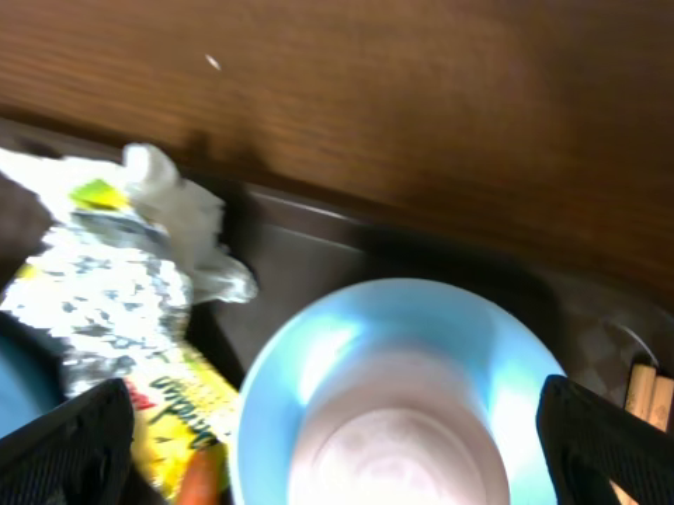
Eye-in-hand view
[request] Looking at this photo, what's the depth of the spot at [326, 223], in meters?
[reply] 0.215 m
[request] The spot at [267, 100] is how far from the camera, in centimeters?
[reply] 23.3 cm
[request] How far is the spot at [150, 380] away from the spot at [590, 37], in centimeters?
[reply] 25.9 cm
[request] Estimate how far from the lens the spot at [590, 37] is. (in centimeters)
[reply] 21.9 cm
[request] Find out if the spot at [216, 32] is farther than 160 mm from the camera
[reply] Yes
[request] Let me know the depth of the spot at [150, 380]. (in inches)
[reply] 7.8 in
